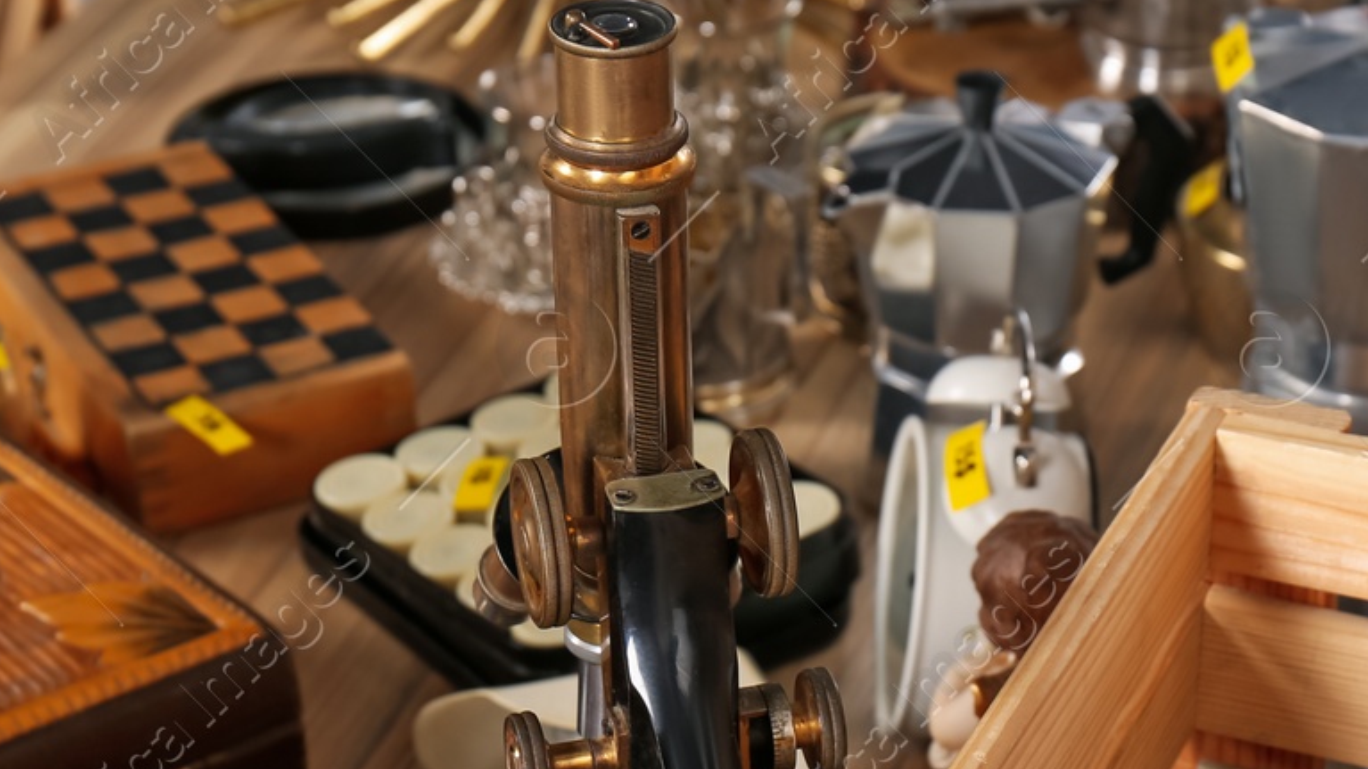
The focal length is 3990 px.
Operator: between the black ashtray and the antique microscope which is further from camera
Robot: That would be the black ashtray.
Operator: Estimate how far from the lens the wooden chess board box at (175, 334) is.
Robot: About 1.37 meters.
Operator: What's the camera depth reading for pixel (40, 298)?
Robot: Roughly 1.38 meters from the viewpoint.
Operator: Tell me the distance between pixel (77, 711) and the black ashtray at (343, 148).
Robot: They're about 0.43 meters apart.
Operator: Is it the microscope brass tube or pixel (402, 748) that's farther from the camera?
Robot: Pixel (402, 748), it's more distant.
